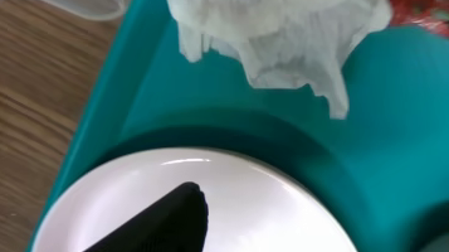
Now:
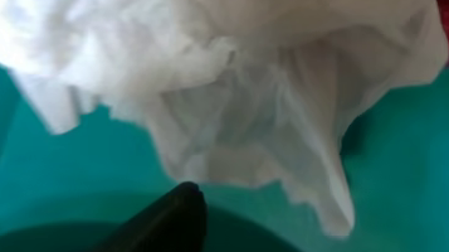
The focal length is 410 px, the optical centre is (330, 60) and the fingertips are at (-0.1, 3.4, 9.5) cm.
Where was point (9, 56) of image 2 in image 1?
[183, 17]
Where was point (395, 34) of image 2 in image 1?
[366, 5]
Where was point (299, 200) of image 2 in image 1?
[319, 94]
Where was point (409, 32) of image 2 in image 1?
[372, 4]
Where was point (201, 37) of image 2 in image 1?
[272, 8]
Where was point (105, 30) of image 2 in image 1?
[223, 6]
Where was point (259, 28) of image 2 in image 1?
[301, 3]
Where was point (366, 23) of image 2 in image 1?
[352, 0]
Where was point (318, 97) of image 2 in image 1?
[329, 40]
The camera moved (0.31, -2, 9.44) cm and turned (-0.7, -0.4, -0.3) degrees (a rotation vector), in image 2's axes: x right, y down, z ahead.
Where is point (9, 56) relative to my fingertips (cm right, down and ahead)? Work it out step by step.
Same point in image 1: (183, 17)
Lens distortion: small
Without the rotation = (183, 17) rotated by (0.7, 0.4, 0.3) degrees = (186, 11)
Shift in x = 186 - 9 = 177 px
Pixels from centre = 186 - 330 = -144 px
Depth = (focal length × move right - pixels from centre × move ahead) / shift = (410 × 0.31 - (-144) × 9.44) / 177 = (127.1 - (-1359.36)) / 177 = 1486.46 / 177 = 8.4 cm
Right of the camera = (x - centre x) × depth / focal length = (9 - 330) × 8.4 / 410 = -6.6 cm
Down from the camera = (y - centre y) × depth / focal length = (56 - 60) × 8.4 / 410 = -0.1 cm
Offset = (right, down, depth) - fingertips = (-6.6, -0.1, 8.4) - (-0.1, 3.4, 9.5) = (-6.5, -3.5, -1.1) cm
Is that point where the fingertips would close? no
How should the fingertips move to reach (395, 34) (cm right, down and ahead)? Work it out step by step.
Same point in image 1: (366, 5)
Lens distortion: small
Without the rotation = (366, 5) rotated by (0.7, 0.4, 0.3) degrees = (369, 0)
Shift in y = 0 - 34 = -34 px
Pixels from centre = 0 - 60 = -60 px
Depth = (focal length × move down - pixels from centre × move ahead) / shift = (410 × (-2) - (-60) × 9.44) / (-34) = (-820 - (-566.4)) / (-34) = -253.6 / (-34) = 7.5 cm
Right of the camera = (x - centre x) × depth / focal length = (395 - 330) × 7.5 / 410 = 1.2 cm
Down from the camera = (y - centre y) × depth / focal length = (34 - 60) × 7.5 / 410 = -0.5 cm
Offset = (right, down, depth) - fingertips = (1.2, -0.5, 7.5) - (-0.1, 3.4, 9.5) = (1.3, -3.9, -2.0) cm
Is that point where the fingertips would close? no
